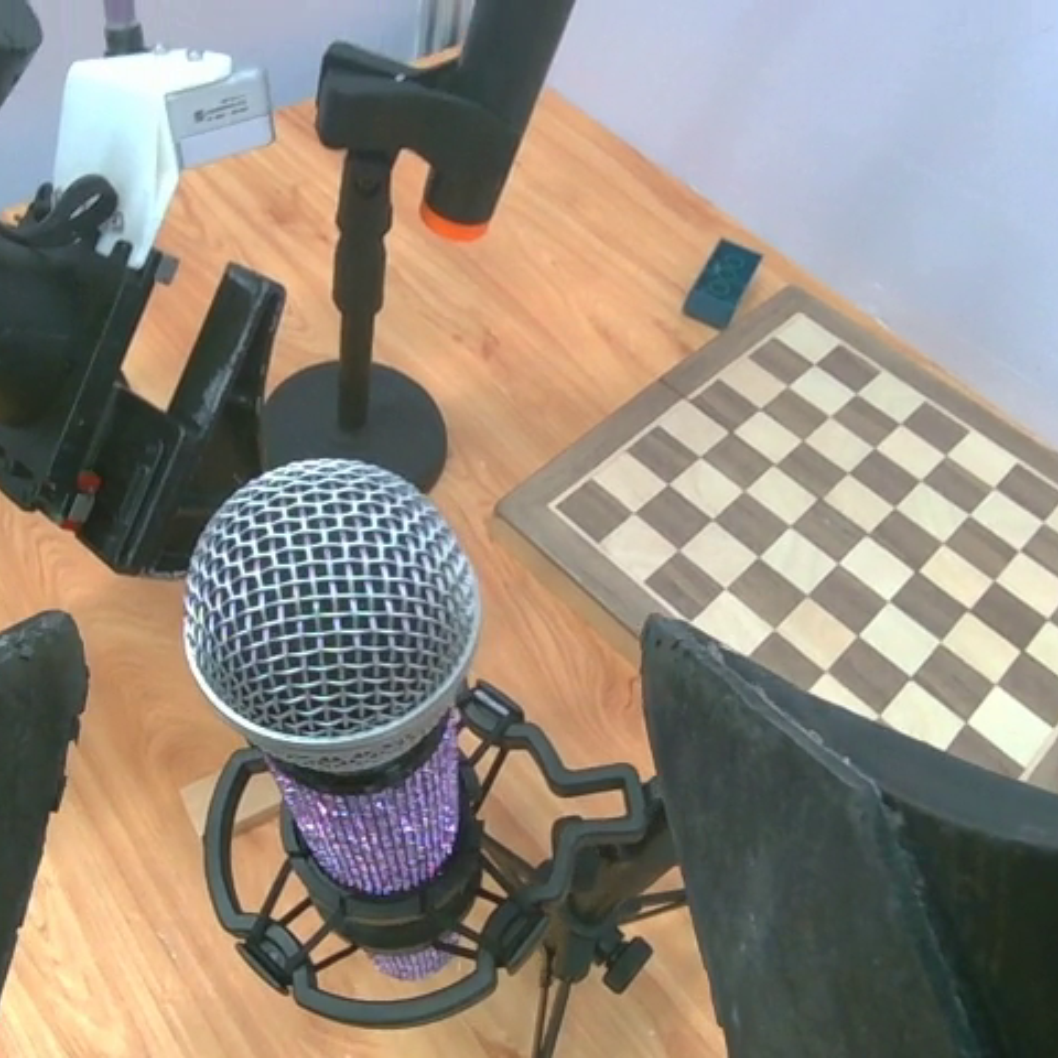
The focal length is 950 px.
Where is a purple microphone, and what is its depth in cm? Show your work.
Pixel: (333, 585)
Edges: (250, 739), (477, 592)
Size in the image = sqrt((477 - 250)**2 + (739 - 592)**2) = 270 px
Physical size ~ 4.5 cm
Distance from the camera = focal length * physical size / size in the image = 950 * 4.5 / 270 = 15.8 cm
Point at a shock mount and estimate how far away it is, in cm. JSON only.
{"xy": [397, 924], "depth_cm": 24.4}
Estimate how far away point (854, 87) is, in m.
0.58
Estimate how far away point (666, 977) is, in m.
0.40
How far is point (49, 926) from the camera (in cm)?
39.3
